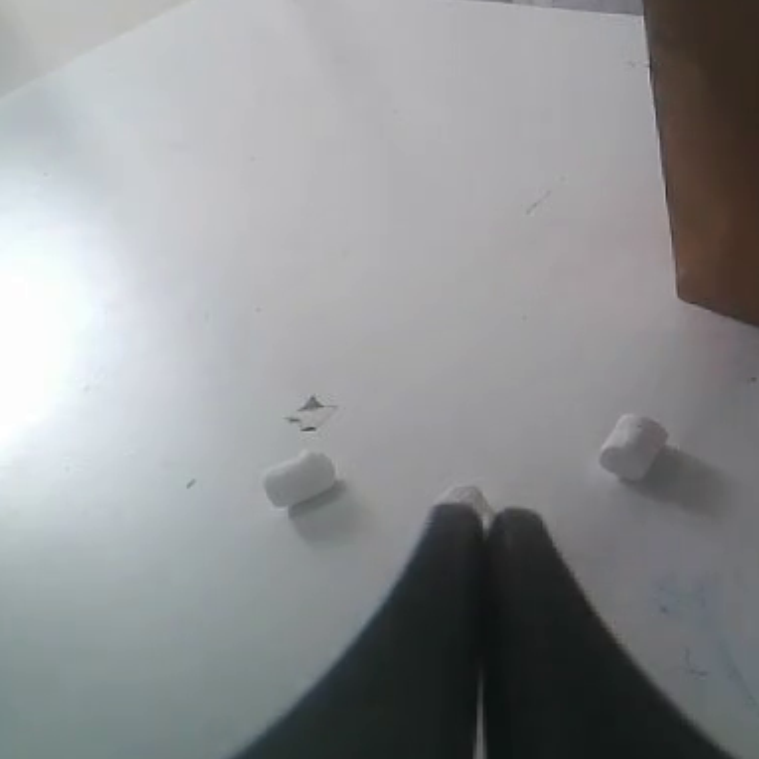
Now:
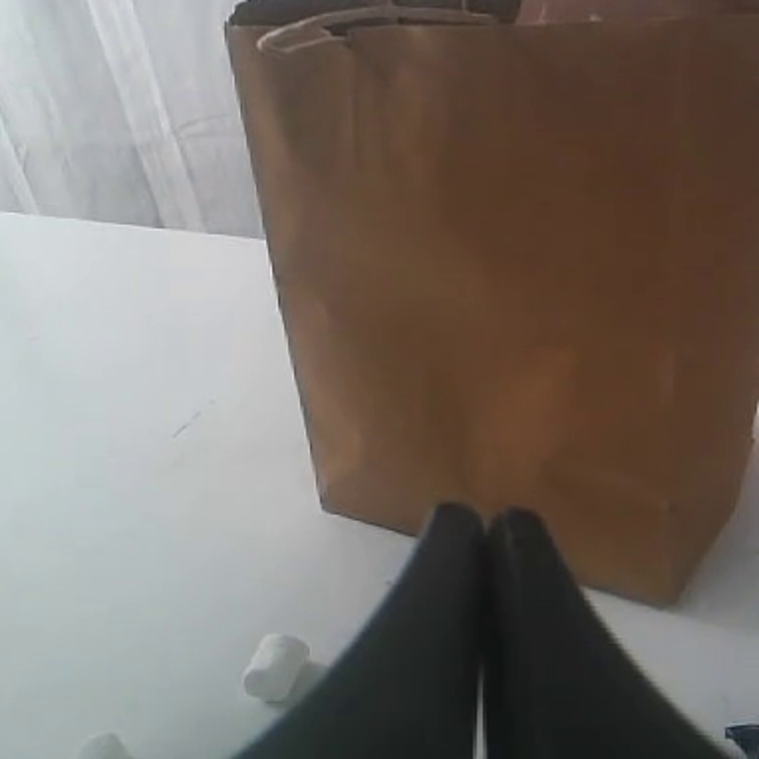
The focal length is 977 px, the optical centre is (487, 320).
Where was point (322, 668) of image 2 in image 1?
[682, 459]
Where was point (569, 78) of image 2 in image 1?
out of view
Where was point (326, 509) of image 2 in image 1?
[683, 298]
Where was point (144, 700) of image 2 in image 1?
[499, 459]
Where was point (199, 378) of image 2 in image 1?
[549, 156]
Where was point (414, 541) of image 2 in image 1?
out of view
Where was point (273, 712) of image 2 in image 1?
[625, 492]
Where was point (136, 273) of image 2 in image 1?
[486, 48]
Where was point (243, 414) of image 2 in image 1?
[593, 195]
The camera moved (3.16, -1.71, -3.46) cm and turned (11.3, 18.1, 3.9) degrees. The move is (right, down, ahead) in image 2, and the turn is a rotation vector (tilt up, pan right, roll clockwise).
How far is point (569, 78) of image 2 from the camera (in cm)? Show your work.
In image 1: out of view, so can't triangulate
Depth by eye ≈ 37.4 cm
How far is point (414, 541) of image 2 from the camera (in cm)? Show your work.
In image 1: out of view, so can't triangulate
Depth by eye ≈ 54.9 cm
